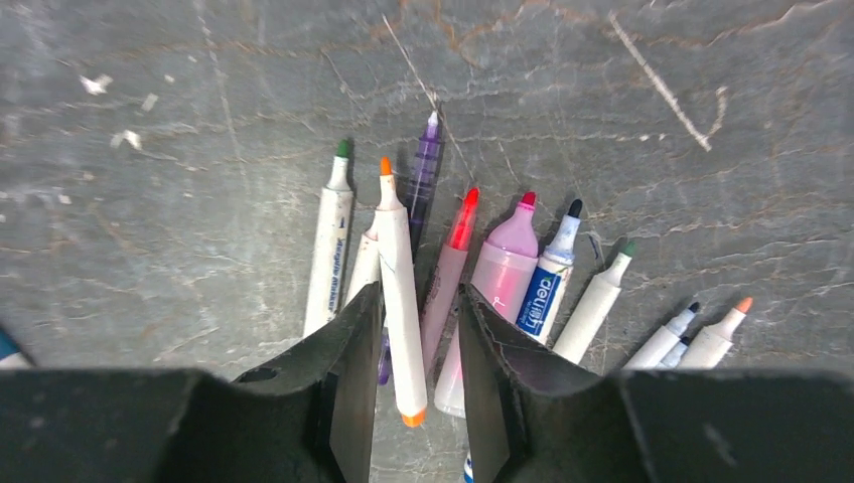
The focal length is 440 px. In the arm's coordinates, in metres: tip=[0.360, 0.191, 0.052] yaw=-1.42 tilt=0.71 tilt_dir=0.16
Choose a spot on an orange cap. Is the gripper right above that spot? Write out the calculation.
Orange cap: at (413, 422)
Going straight down, the gripper lands at: (421, 264)
Offset right in the image ≈ -0.004 m
Offset up in the image ≈ -0.065 m
Image right, in the arm's axes = (cos(yaw), sin(yaw)) = (cos(-1.42), sin(-1.42)) = (0.150, -0.989)
Image up, in the arm's axes = (-sin(yaw), cos(yaw)) = (0.989, 0.150)
Move = offset right × image right + offset up × image up = -0.004 × (0.150, -0.989) + (-0.065) × (0.989, 0.150) = (-0.065, -0.006) m
Target = tip + move = (0.360, 0.191) + (-0.065, -0.006) = (0.295, 0.185) m
Distance to move = √((-0.065)² + (-0.006)²) = 0.065 m
Lined up (within 0.02 m)? 0.065 ≥ 0.02, so no
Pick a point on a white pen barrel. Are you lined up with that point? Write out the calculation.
White pen barrel: at (597, 301)
Going straight down, the gripper lands at: (421, 264)
Offset right in the image ≈ 0.075 m
Offset up in the image ≈ -0.013 m
Image right, in the arm's axes = (cos(yaw), sin(yaw)) = (cos(-1.42), sin(-1.42)) = (0.150, -0.989)
Image up, in the arm's axes = (-sin(yaw), cos(yaw)) = (0.989, 0.150)
Move = offset right × image right + offset up × image up = 0.075 × (0.150, -0.989) + (-0.013) × (0.989, 0.150) = (-0.002, -0.076) m
Target = tip + move = (0.360, 0.191) + (-0.002, -0.076) = (0.358, 0.115) m
Distance to move = √((-0.002)² + (-0.076)²) = 0.076 m
Lined up (within 0.02 m)? 0.076 ≥ 0.02, so no
